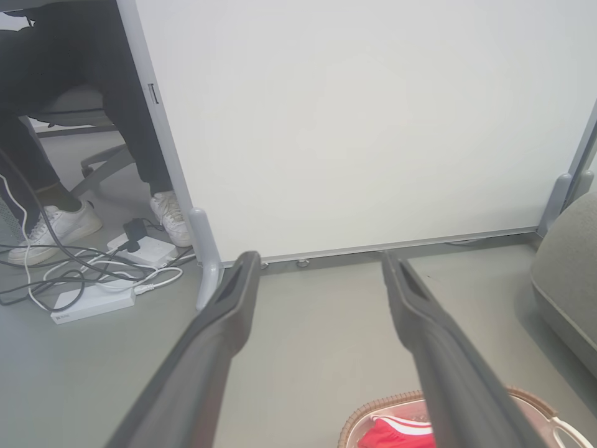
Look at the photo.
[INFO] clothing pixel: x=392, y=432
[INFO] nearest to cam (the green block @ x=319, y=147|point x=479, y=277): Not visible.
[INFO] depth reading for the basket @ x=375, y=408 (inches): 15
